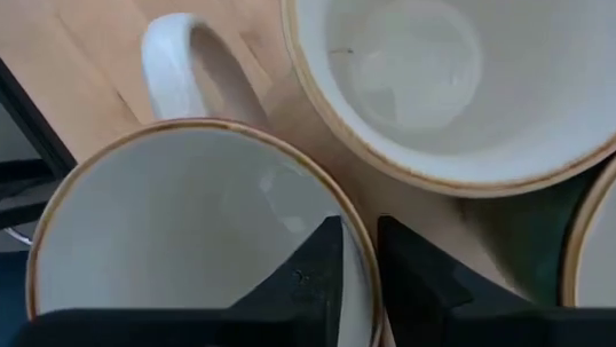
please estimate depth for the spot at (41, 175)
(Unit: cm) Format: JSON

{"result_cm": 28.2}

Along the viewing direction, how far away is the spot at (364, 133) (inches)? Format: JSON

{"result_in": 3.5}

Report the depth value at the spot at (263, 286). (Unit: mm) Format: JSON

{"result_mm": 66}

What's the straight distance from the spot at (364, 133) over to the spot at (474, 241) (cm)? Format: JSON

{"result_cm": 14.4}

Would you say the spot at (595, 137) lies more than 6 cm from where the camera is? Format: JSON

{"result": true}

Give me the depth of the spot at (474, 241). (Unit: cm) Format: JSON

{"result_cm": 20.1}

